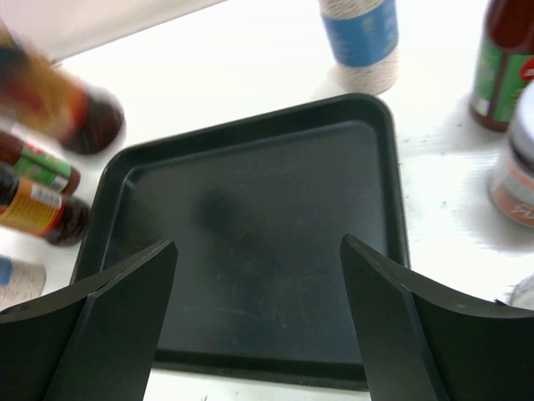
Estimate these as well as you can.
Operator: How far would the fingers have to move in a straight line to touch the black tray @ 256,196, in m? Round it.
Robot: 0.18 meters
